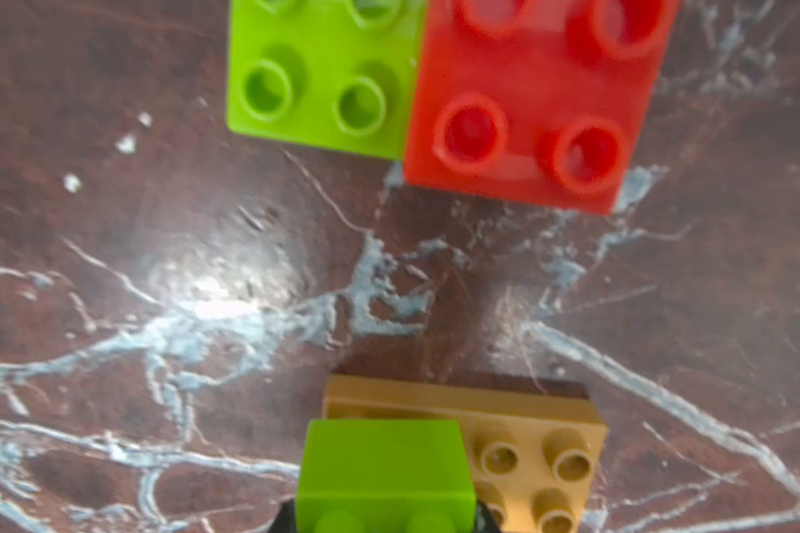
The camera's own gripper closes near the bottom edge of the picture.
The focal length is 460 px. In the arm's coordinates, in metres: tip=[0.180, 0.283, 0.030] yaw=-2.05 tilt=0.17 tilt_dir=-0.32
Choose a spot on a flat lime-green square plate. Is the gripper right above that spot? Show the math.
Flat lime-green square plate: pixel (324, 37)
Spot straight below the gripper: (382, 523)
Gap right in the image ≈ -0.011 m
Gap up in the image ≈ 0.088 m
Image right, in the arm's axes = (cos(yaw), sin(yaw)) = (cos(-2.05), sin(-2.05)) = (-0.461, -0.887)
Image up, in the arm's axes = (-sin(yaw), cos(yaw)) = (0.887, -0.461)
Move = gap right * image right + gap up * image up = -0.011 * (-0.461, -0.887) + 0.088 * (0.887, -0.461) = (0.083, -0.031) m
New position = tip + move = (0.180, 0.283) + (0.083, -0.031) = (0.263, 0.252) m
Length of the move = sqrt(0.083^2 + (-0.031)^2) = 0.089 m
Lined up (within 0.02 m)? 0.089 >= 0.02, so no
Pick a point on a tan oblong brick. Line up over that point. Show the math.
Tan oblong brick: pixel (537, 462)
Spot straight below the gripper: (382, 523)
Gap right in the image ≈ 0.036 m
Gap up in the image ≈ 0.005 m
Image right, in the arm's axes = (cos(yaw), sin(yaw)) = (cos(-2.05), sin(-2.05)) = (-0.461, -0.887)
Image up, in the arm's axes = (-sin(yaw), cos(yaw)) = (0.887, -0.461)
Move = gap right * image right + gap up * image up = 0.036 * (-0.461, -0.887) + 0.005 * (0.887, -0.461) = (-0.012, -0.034) m
New position = tip + move = (0.180, 0.283) + (-0.012, -0.034) = (0.168, 0.249) m
Length of the move = sqrt((-0.012)^2 + (-0.034)^2) = 0.036 m
Lined up before moving (within 0.02 m)? 0.036 >= 0.02, so no
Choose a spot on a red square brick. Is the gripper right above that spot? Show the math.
Red square brick: pixel (545, 60)
Spot straight below the gripper: (382, 523)
Gap right in the image ≈ 0.021 m
Gap up in the image ≈ 0.083 m
Image right, in the arm's axes = (cos(yaw), sin(yaw)) = (cos(-2.05), sin(-2.05)) = (-0.461, -0.887)
Image up, in the arm's axes = (-sin(yaw), cos(yaw)) = (0.887, -0.461)
Move = gap right * image right + gap up * image up = 0.021 * (-0.461, -0.887) + 0.083 * (0.887, -0.461) = (0.064, -0.057) m
New position = tip + move = (0.180, 0.283) + (0.064, -0.057) = (0.244, 0.226) m
Length of the move = sqrt(0.064^2 + (-0.057)^2) = 0.086 m
Lined up (within 0.02 m)? 0.086 >= 0.02, so no
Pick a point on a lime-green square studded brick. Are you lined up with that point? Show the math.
Lime-green square studded brick: pixel (386, 475)
Spot straight below the gripper: (382, 523)
Gap right in the image ≈ 0.001 m
Gap up in the image ≈ 0.016 m
Image right, in the arm's axes = (cos(yaw), sin(yaw)) = (cos(-2.05), sin(-2.05)) = (-0.461, -0.887)
Image up, in the arm's axes = (-sin(yaw), cos(yaw)) = (0.887, -0.461)
Move = gap right * image right + gap up * image up = 0.001 * (-0.461, -0.887) + 0.016 * (0.887, -0.461) = (0.014, -0.008) m
New position = tip + move = (0.180, 0.283) + (0.014, -0.008) = (0.194, 0.275) m
Length of the move = sqrt(0.014^2 + (-0.008)^2) = 0.016 m
Lined up (within 0.02 m)? 0.016 < 0.02, so yes
